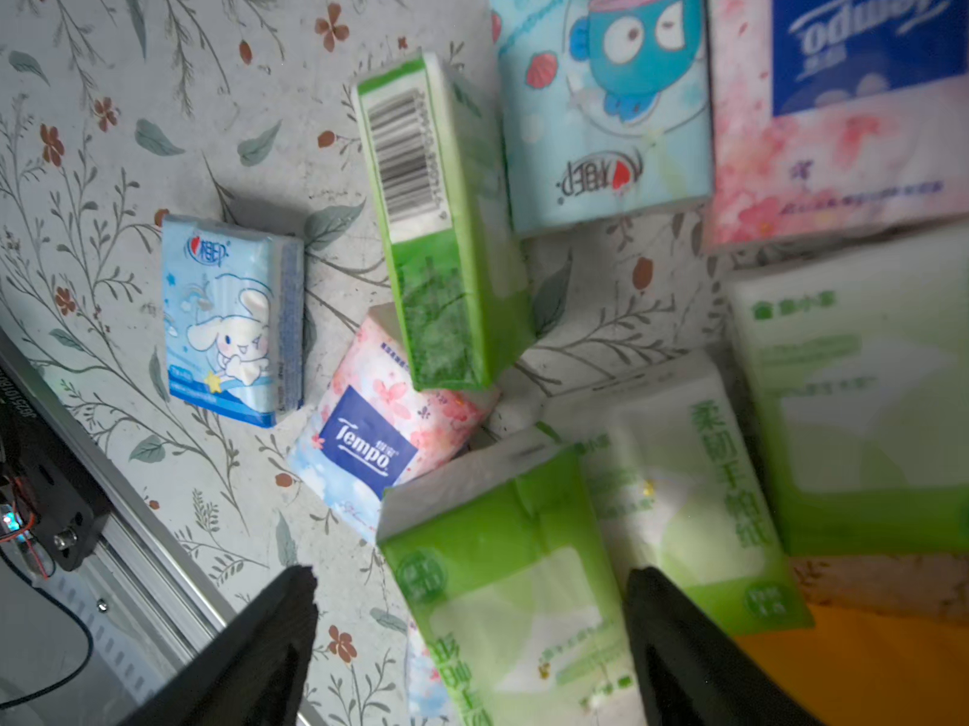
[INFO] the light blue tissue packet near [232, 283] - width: 5 centimetres
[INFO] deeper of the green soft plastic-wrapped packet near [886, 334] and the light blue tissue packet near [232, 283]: the light blue tissue packet
